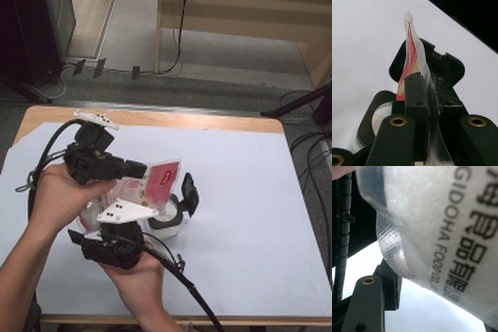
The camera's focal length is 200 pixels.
depth to the spot at column 471, row 49: 48.5 centimetres
closest between the spot at column 425, row 49 and the spot at column 448, row 97: The spot at column 448, row 97
the spot at column 387, row 24 camera distance: 42.2 centimetres
farther item, the spot at column 401, row 127 vs the spot at column 341, row 128: The spot at column 341, row 128
spatial distance the spot at column 387, row 24 to the spot at column 448, row 97: 36.4 centimetres
estimated depth of the spot at column 489, row 86: 44.6 centimetres
